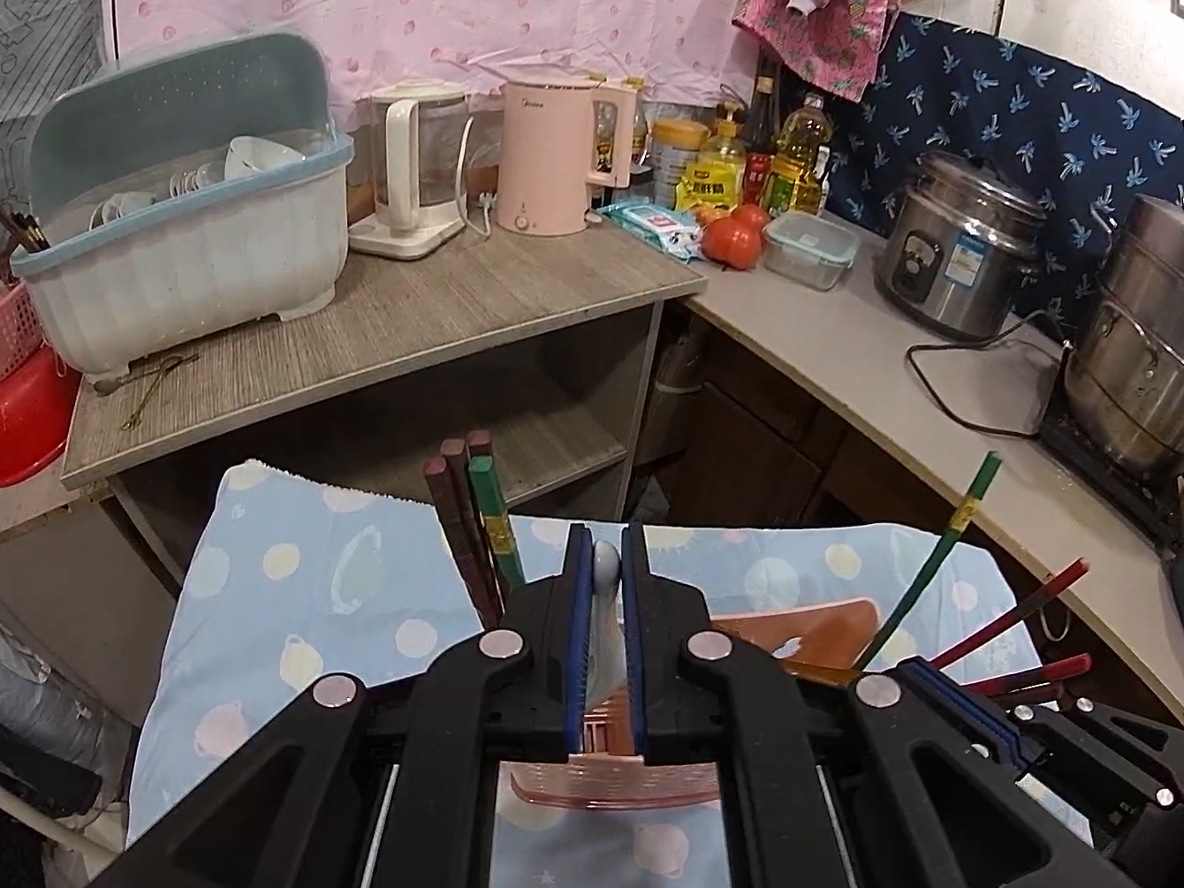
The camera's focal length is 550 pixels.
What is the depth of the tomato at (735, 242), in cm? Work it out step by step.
Actual size: about 9.4 cm
Opposite edges: (704, 229), (760, 252)
Size in the image = sqrt((760 - 704)^2 + (252 - 229)^2) = 61 px
Depth = focal length * actual size / size in the image = 550 * 9.4 / 61 = 84.8 cm
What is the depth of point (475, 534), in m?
0.174
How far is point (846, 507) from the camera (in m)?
0.759
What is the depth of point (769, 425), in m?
0.858
